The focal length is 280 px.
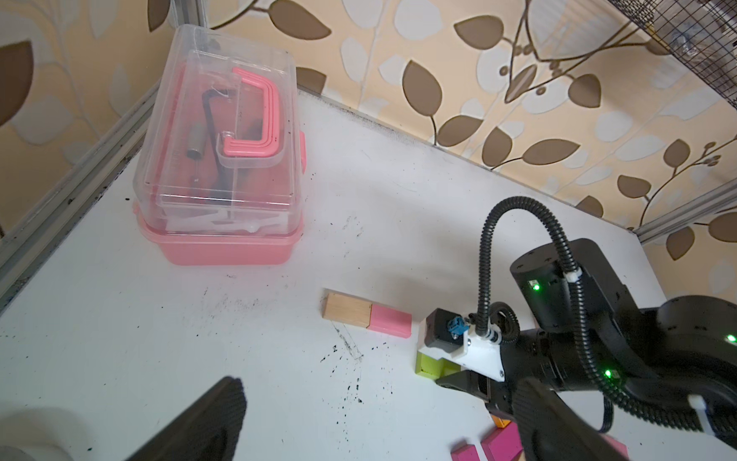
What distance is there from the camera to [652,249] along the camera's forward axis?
74.9 cm

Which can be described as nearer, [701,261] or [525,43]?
[525,43]

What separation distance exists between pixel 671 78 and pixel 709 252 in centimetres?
44.1

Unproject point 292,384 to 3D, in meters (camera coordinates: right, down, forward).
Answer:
(-0.083, 0.159, 0.315)

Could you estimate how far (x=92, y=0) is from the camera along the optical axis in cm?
35.9

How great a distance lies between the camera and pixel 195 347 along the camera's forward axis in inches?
12.01

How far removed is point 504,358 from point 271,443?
0.248 meters

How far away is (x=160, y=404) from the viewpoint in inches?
10.81

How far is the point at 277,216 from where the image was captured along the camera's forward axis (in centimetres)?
30.2

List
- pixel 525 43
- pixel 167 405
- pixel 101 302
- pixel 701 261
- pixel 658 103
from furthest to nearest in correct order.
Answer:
pixel 701 261 > pixel 658 103 > pixel 525 43 > pixel 101 302 > pixel 167 405

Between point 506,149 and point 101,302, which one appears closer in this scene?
point 101,302

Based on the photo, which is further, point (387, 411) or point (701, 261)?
point (701, 261)

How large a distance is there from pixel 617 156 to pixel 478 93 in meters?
0.365

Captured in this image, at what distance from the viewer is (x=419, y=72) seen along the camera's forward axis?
0.543m

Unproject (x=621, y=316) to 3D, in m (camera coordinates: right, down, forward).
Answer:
(0.182, 0.058, 0.193)

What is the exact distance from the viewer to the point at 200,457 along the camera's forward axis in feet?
0.258

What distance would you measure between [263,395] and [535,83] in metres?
0.648

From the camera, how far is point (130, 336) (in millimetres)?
293

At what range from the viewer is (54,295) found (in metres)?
0.290

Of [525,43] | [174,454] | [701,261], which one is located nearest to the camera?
[174,454]

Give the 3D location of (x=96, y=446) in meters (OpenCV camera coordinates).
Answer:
(-0.230, 0.172, 0.249)

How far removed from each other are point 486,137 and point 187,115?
56.3 centimetres

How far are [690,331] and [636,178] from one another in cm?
67.5
